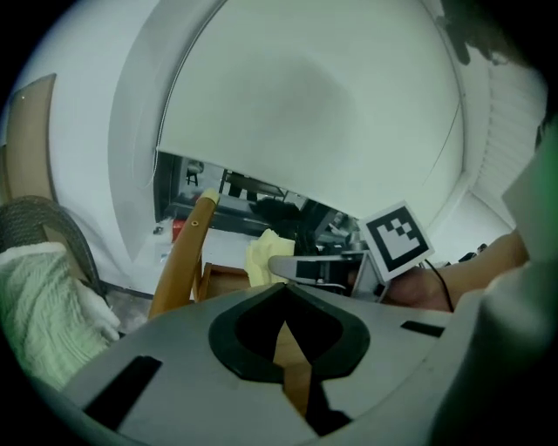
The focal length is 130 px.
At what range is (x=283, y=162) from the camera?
1.551ft

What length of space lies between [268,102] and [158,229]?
680mm

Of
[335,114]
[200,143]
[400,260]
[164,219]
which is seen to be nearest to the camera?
[400,260]

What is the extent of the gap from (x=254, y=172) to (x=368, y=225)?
1.438 feet

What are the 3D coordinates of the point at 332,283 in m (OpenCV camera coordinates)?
(0.055, 0.067, 0.128)

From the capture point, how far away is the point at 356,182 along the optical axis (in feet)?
2.029

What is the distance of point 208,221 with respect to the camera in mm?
151

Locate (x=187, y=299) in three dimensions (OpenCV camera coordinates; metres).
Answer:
(-0.073, 0.061, 0.081)

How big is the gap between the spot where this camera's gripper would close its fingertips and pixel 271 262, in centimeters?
7.1

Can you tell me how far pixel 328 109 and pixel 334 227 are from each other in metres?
1.259

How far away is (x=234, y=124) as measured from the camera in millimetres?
351

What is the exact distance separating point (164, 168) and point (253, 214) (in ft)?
1.857

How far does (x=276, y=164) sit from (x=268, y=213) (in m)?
0.459

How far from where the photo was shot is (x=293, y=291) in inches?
3.39

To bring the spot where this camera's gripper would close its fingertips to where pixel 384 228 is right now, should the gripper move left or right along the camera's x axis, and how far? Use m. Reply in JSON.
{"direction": "right", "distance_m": 0.089}

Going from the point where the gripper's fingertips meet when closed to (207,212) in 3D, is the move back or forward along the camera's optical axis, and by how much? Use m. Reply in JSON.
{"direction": "forward", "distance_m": 0.044}

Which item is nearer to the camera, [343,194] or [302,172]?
[302,172]

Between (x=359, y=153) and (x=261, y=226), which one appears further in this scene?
(x=261, y=226)

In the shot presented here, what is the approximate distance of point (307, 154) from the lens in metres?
0.475

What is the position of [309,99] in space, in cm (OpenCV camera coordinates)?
(9.5, -41.3, 34.9)

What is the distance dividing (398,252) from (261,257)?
162 mm

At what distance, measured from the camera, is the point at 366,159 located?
54.8cm

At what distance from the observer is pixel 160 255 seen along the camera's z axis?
40.3 centimetres

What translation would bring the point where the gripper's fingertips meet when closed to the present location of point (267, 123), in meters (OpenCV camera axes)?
(-0.054, -0.375, 0.264)

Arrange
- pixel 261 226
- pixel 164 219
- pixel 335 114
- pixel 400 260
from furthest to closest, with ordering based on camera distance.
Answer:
pixel 261 226 → pixel 164 219 → pixel 335 114 → pixel 400 260

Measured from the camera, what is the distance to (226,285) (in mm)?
216
